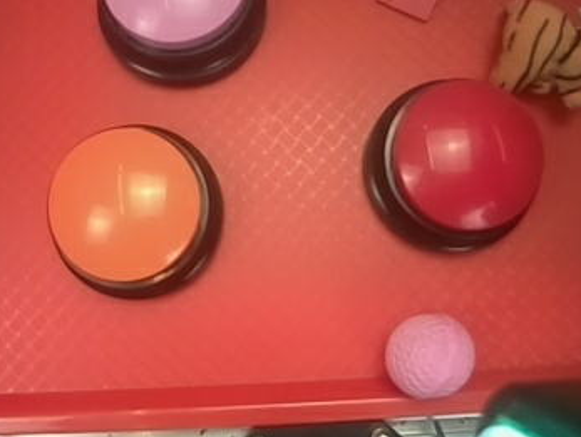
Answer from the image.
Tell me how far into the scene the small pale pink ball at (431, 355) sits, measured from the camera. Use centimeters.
Around 24.9 cm.
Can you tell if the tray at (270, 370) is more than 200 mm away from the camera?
Yes.
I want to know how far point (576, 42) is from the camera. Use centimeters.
27.2 cm or so.
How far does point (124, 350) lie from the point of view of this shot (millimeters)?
It's 276 mm away.
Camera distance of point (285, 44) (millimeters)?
305 mm or so.
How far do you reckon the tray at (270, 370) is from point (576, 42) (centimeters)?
Somewhere around 22.1 cm.
